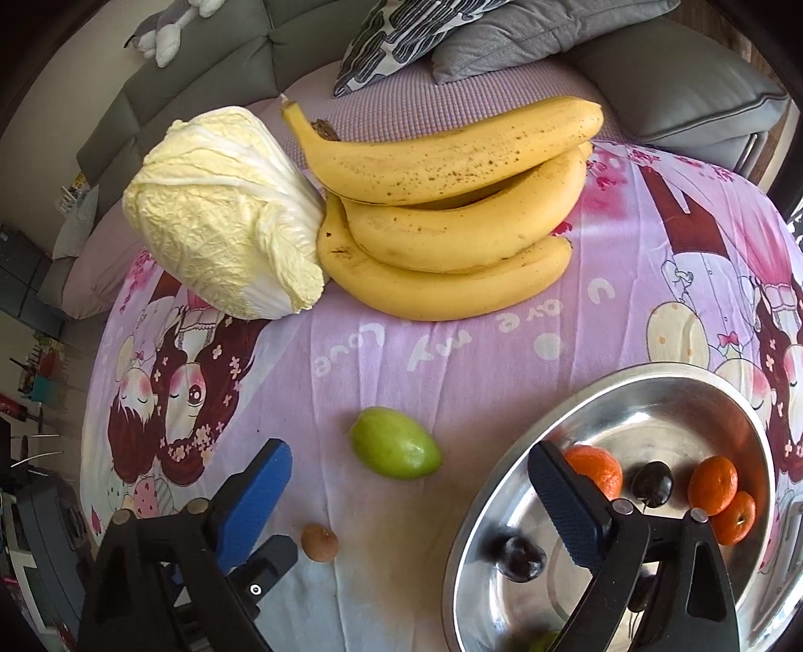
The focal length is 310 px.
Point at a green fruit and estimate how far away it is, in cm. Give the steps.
Location: (389, 442)
Opposite edges: (355, 422), (434, 470)
Span in pixels = sqrt((434 - 355)^2 + (470 - 422)^2) = 92 px
Physical span ≈ 5.1 cm
Depth = focal length * physical span / span in pixels = 310 * 5.1 / 92 = 17.2 cm
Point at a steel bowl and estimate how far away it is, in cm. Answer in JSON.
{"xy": [500, 610], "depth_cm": 13.2}
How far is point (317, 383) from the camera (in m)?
0.210
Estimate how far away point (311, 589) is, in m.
0.164
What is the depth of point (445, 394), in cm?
18.8
